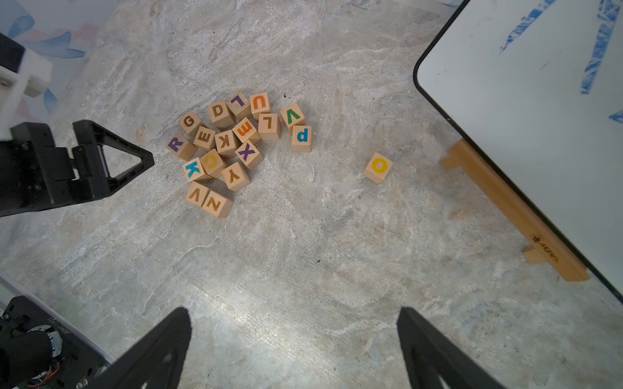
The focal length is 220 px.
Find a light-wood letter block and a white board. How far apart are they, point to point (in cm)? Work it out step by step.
Light-wood letter block: at (234, 174), depth: about 33.4 cm
White board: at (537, 110), depth: about 22.4 cm
Gap in the image plane: about 34.7 cm
Depth gap = 33.4 - 22.4 = 11.0 cm
Total distance = sqrt(gap in the image plane^2 + depth gap^2) = sqrt(34.7^2 + 11.0^2) = 36.4 cm
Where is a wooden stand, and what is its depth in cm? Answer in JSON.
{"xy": [548, 250], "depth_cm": 25.3}
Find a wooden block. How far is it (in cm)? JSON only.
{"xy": [379, 165], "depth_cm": 31.3}
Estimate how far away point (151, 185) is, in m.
0.380
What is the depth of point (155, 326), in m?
0.080
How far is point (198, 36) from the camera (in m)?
0.416
